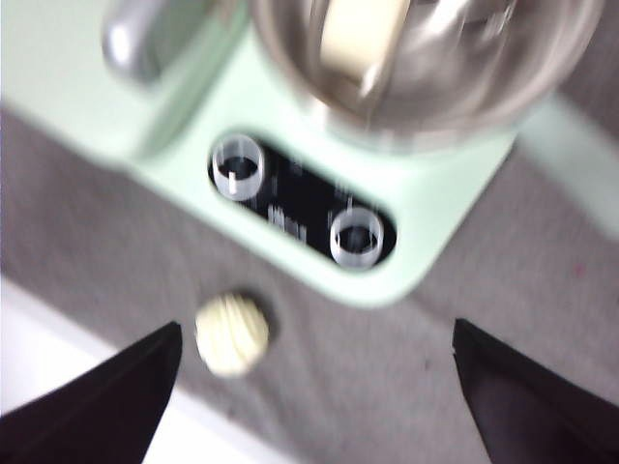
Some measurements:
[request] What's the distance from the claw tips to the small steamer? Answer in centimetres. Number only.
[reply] 17.6
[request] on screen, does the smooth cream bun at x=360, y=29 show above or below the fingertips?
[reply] above
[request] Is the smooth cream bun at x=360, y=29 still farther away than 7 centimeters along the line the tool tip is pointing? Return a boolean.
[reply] true
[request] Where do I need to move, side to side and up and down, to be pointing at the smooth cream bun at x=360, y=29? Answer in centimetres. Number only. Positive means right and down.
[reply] (2.0, -8.6)
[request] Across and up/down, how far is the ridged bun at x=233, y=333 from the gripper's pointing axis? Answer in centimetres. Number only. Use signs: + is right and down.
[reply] (-6.2, 11.6)
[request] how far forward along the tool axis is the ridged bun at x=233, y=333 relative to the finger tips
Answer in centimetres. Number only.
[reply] 16.9
